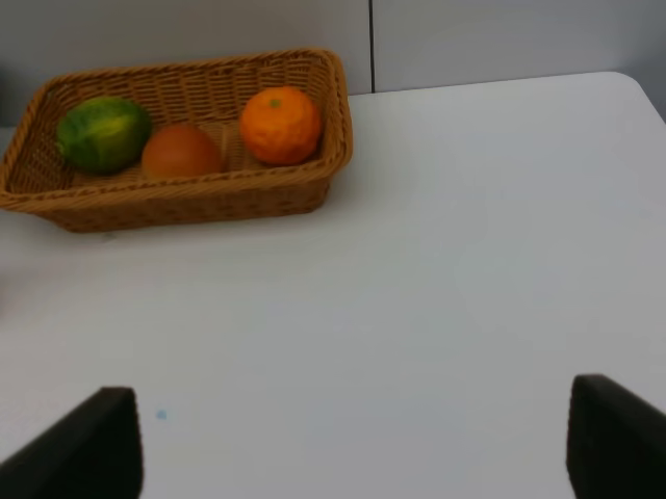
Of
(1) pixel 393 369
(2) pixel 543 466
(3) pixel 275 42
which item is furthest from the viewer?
(3) pixel 275 42

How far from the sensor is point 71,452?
0.10 metres

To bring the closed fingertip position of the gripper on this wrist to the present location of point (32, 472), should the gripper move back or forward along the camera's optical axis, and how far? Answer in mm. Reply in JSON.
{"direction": "back", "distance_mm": 30}

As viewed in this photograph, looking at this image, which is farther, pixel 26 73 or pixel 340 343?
pixel 26 73

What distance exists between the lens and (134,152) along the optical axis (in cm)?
59.6

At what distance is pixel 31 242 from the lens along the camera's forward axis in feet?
1.88

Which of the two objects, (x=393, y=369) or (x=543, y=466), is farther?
(x=393, y=369)

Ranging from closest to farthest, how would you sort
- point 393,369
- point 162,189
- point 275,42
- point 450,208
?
point 393,369 → point 162,189 → point 450,208 → point 275,42

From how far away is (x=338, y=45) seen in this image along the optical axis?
66.2cm

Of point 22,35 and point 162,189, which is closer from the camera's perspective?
point 162,189

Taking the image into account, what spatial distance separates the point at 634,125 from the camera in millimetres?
631

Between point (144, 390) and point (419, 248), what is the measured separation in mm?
246

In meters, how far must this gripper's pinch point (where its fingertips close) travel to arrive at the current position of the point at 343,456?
0.30

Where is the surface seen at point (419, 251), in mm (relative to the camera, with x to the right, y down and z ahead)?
(75, -3, 530)

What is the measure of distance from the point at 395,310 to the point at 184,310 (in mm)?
169

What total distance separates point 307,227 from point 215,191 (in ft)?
0.32

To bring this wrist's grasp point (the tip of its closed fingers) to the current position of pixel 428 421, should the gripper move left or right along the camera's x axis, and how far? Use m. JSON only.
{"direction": "right", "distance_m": 0.060}

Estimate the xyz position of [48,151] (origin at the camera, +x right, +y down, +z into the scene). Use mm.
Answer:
(-269, -98, 602)

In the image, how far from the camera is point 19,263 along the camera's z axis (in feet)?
1.83

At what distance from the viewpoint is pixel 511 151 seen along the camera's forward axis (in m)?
0.62

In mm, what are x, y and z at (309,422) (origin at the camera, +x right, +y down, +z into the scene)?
(-15, 114, 424)

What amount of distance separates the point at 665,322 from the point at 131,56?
1.805ft

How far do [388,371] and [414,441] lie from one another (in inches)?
2.19

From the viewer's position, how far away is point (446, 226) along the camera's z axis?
548mm

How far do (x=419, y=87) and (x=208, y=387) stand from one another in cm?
42.7

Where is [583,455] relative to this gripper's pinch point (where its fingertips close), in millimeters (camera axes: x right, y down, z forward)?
(43, 8, 0)

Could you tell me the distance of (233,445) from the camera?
0.42 meters
